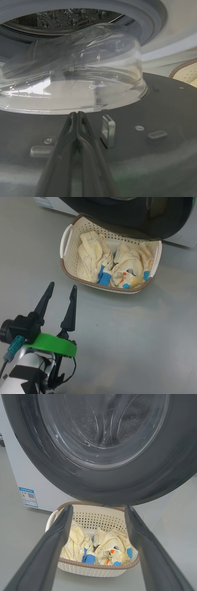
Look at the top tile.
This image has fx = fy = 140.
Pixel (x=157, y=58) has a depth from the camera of 40.3 cm.
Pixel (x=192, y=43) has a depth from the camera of 28.4 cm.
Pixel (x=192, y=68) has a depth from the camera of 41.4 cm.
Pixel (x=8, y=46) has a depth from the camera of 25.3 cm.
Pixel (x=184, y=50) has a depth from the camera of 32.1 cm.
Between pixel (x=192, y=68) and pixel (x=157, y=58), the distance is 10.3 cm.
